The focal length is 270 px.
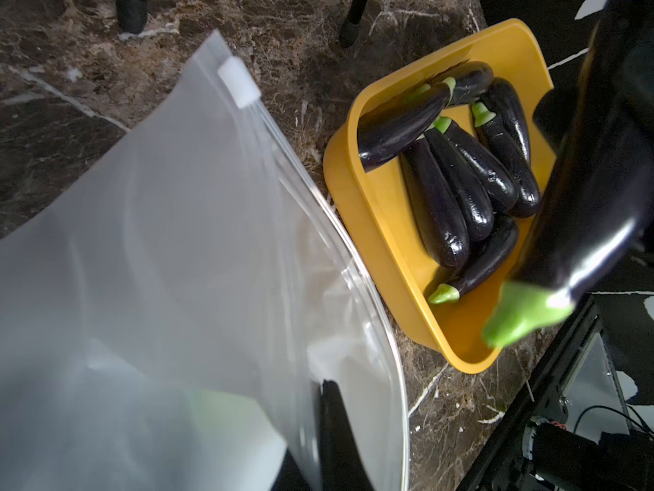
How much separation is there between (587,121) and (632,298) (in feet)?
2.021

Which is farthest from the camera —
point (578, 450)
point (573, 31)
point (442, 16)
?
point (573, 31)

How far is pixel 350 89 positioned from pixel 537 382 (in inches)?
18.22

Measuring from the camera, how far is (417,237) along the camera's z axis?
0.322m

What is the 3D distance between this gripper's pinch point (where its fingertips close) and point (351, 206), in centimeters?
15.4

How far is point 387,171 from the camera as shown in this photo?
0.306m

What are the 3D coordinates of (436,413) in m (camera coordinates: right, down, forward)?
(0.122, 0.176, 0.319)

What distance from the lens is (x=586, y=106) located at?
90 millimetres

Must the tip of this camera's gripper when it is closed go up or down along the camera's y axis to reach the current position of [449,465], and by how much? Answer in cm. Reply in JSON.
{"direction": "down", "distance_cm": 18.6}

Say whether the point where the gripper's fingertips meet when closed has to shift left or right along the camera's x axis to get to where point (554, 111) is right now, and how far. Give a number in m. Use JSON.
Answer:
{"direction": "right", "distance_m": 0.100}

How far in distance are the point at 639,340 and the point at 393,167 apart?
574 mm

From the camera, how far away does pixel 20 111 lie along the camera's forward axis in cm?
16.0

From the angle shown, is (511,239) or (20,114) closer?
(20,114)

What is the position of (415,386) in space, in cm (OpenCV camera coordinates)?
(9.6, 14.3, 30.7)

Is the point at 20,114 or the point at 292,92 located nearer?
the point at 20,114

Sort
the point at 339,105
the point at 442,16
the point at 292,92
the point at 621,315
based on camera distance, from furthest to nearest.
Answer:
the point at 621,315, the point at 442,16, the point at 339,105, the point at 292,92

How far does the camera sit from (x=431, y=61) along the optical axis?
0.820 feet

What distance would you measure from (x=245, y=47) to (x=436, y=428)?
0.414m

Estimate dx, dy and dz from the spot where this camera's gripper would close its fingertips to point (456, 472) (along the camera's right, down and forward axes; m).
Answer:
(0.153, 0.197, 0.233)

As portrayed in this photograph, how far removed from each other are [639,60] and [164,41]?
0.877 ft

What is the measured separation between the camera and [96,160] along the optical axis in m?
0.178

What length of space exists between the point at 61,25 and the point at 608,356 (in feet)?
2.882

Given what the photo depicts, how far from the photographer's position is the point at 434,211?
291mm

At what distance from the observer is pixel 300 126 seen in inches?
10.18

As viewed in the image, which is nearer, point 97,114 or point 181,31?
point 97,114

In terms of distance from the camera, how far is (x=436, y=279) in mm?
331

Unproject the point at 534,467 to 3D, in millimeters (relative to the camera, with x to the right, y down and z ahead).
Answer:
(266, 265, 369)
